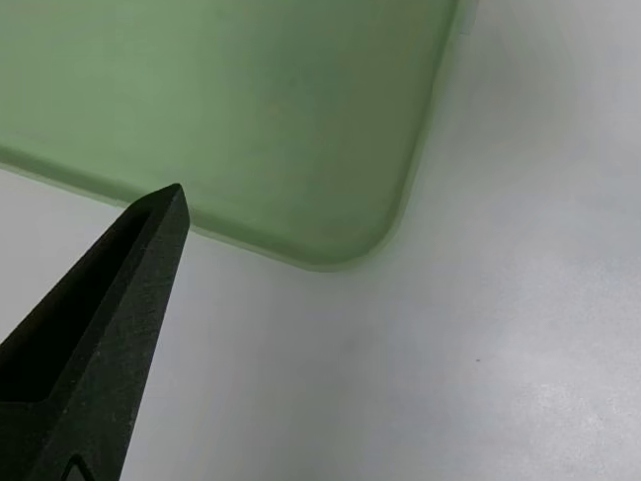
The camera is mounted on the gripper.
> Determine whether the point at x=57, y=60 or the point at x=533, y=281 is closer to the camera.
a. the point at x=57, y=60
b. the point at x=533, y=281
b.
> From this vantage point, how far off is the point at x=135, y=14?
a. 0.501 m
b. 0.289 m
c. 0.869 m
b.
> For this image, is the camera closer to the point at x=74, y=407 or not, when compared with the table at x=430, y=431?
a. Yes
b. No
a.
> i need the depth for the point at x=615, y=212
a. 0.150 m
b. 0.248 m
c. 0.091 m
b.
> please estimate depth for the point at x=376, y=400
a. 0.136 m
b. 0.196 m
c. 0.282 m
c.
> How far away from the viewer does the point at x=75, y=191 sit?
a. 0.512 m
b. 0.306 m
b.
> How long would a straight line from the point at x=615, y=212 to the table at x=430, y=431 be?
a. 0.058 m
b. 0.121 m
b.
